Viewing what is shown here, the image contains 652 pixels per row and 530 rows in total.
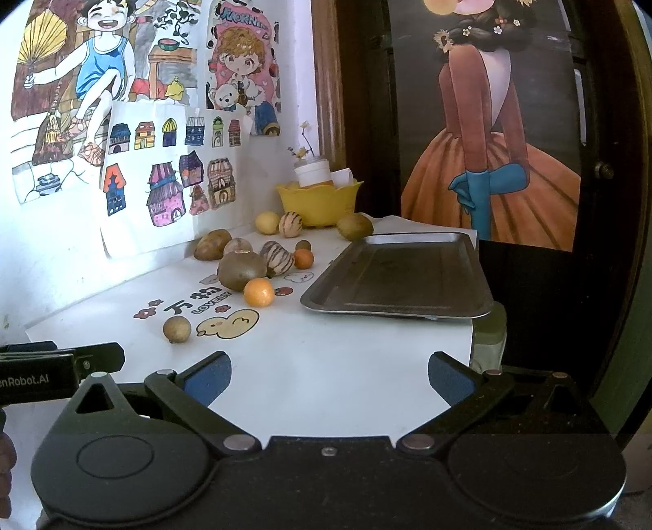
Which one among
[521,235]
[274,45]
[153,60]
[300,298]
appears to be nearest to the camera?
[300,298]

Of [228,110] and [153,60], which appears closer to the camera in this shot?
[153,60]

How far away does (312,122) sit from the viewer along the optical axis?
0.770 meters

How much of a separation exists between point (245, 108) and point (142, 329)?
1.805 feet

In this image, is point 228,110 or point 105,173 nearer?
point 105,173

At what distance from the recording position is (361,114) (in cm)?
84.5

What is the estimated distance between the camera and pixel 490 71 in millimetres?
663

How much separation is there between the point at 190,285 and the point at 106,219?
18.3 centimetres

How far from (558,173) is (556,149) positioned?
7.8 centimetres

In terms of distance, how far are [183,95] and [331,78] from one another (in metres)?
0.425

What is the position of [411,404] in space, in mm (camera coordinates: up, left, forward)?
(-85, -57, 194)

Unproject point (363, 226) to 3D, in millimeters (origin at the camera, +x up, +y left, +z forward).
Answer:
(107, -65, 580)

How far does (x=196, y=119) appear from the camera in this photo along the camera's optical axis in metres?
0.489

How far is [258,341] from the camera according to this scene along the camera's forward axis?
279 mm

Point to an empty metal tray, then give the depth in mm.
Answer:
(401, 281), 386 mm

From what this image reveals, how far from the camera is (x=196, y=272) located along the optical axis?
0.468 m

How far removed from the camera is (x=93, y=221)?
14.13 inches

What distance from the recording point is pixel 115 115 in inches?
12.95
